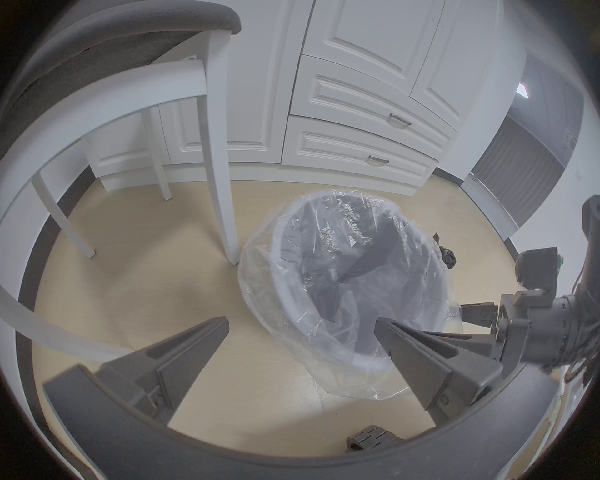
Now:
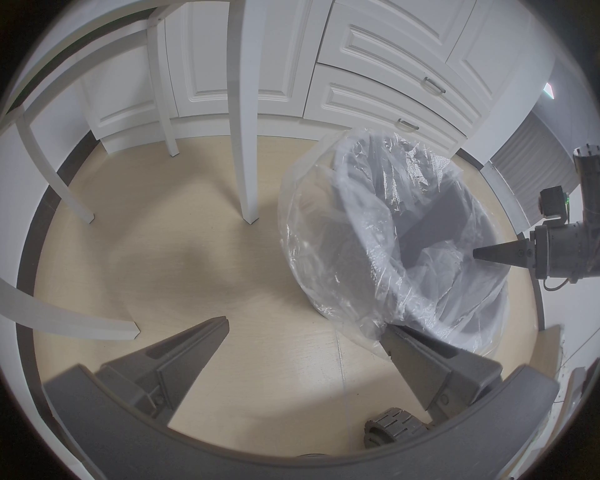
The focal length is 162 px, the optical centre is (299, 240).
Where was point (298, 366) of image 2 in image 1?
[278, 388]
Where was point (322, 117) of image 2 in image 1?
[298, 161]
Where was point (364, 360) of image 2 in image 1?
[340, 382]
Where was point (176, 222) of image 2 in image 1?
[170, 263]
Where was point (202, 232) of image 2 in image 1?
[193, 273]
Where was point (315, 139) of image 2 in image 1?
[293, 181]
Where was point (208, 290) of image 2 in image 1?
[199, 323]
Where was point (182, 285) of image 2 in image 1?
[176, 319]
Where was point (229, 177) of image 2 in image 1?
[216, 222]
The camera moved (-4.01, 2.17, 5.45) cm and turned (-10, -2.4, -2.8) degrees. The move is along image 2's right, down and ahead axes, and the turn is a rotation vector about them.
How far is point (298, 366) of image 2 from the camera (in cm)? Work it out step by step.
In image 1: (278, 388)
Lens distortion: too large to triangulate
Depth by eye: about 23.6 cm
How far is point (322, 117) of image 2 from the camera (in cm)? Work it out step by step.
In image 1: (298, 161)
Lens distortion: too large to triangulate
Depth by eye: about 45.4 cm
